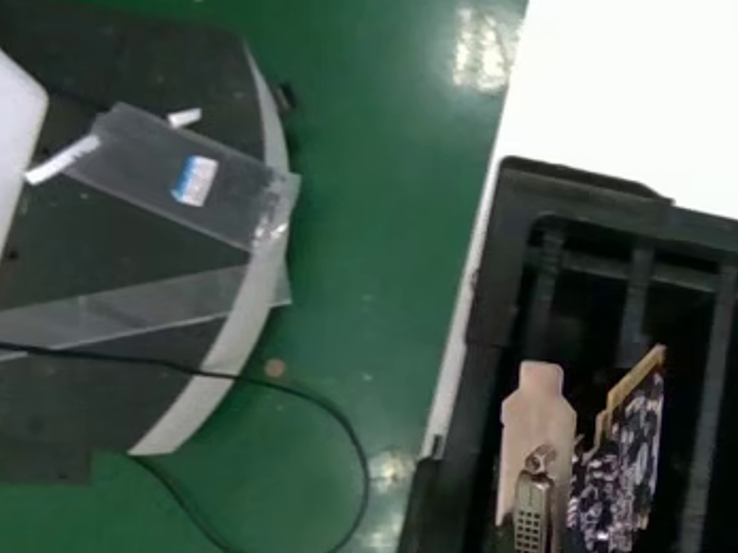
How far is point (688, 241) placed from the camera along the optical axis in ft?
1.090

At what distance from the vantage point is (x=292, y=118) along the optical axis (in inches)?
47.14

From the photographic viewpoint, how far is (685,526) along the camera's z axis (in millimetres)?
342

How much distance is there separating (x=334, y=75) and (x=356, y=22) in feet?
0.290

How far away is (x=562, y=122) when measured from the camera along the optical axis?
19.70 inches

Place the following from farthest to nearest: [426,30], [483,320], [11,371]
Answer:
[426,30]
[11,371]
[483,320]

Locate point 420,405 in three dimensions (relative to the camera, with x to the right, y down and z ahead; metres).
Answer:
(0.070, 0.170, 1.114)

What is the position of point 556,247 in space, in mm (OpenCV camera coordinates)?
(81, -12, 354)

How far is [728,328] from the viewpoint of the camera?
1.135 feet

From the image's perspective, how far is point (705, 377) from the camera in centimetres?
35.0

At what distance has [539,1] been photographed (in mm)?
516

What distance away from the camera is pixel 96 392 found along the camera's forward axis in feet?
3.060

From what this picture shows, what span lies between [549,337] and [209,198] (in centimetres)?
64.0

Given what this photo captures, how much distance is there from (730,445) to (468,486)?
0.138 m

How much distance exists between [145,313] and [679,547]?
70.9 centimetres

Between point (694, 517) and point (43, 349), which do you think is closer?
point (694, 517)

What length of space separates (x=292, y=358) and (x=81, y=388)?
287 mm

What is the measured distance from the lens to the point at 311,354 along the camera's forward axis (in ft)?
3.736

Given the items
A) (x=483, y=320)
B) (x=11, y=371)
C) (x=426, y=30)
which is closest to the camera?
(x=483, y=320)

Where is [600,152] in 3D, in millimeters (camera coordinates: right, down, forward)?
(142, -76, 495)

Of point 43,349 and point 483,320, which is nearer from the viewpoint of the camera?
point 483,320

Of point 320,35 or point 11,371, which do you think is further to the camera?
point 320,35

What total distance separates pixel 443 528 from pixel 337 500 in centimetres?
80.9
